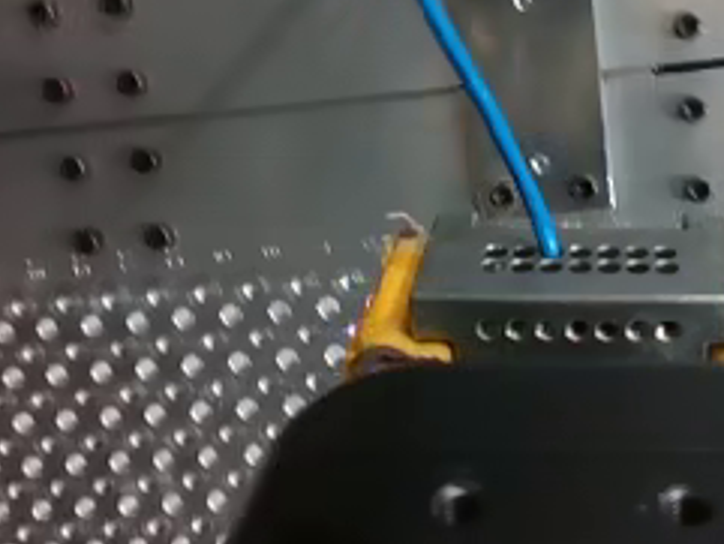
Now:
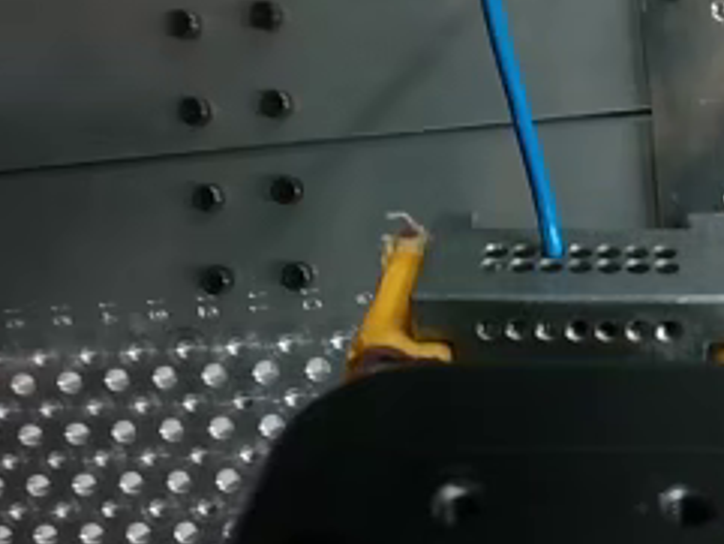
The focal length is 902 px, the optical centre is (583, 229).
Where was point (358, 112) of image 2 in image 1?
[205, 91]
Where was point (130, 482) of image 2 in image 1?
[22, 422]
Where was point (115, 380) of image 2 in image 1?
[2, 332]
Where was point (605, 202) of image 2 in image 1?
[432, 167]
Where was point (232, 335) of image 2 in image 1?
[105, 290]
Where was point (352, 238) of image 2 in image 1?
[206, 204]
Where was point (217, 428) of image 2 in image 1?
[98, 372]
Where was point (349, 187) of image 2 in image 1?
[201, 158]
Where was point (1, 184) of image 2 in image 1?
out of view
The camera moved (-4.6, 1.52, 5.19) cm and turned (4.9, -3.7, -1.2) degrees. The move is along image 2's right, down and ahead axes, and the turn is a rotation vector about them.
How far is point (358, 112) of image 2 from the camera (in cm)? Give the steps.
Match in image 1: (205, 91)
Lens distortion: small
Corrected for the turn = (205, 91) rotated by (-4.9, 3.7, 1.2) degrees = (277, 165)
Disparity in x = 277 - 358 = -81 px
Pixels from centre = 277 - 583 = -306 px
Depth = (focal length * move right - pixels from centre * move ahead) / disparity = (902 * (-4.6) - (-306) * 5.19) / (-81) = (-4149.2 - (-1588.14)) / (-81) = -2561.06 / (-81) = 31.6 cm
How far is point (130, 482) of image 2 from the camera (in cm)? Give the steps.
Match in image 1: (22, 422)
Lens distortion: small
Corrected for the turn = (22, 422) rotated by (-4.9, 3.7, 1.2) degrees = (84, 484)
Disparity in x = 84 - 130 = -46 px
Pixels from centre = 84 - 583 = -499 px
Depth = (focal length * move right - pixels from centre * move ahead) / disparity = (902 * (-4.6) - (-499) * 5.19) / (-46) = (-4149.2 - (-2589.81)) / (-46) = -1559.39 / (-46) = 33.9 cm
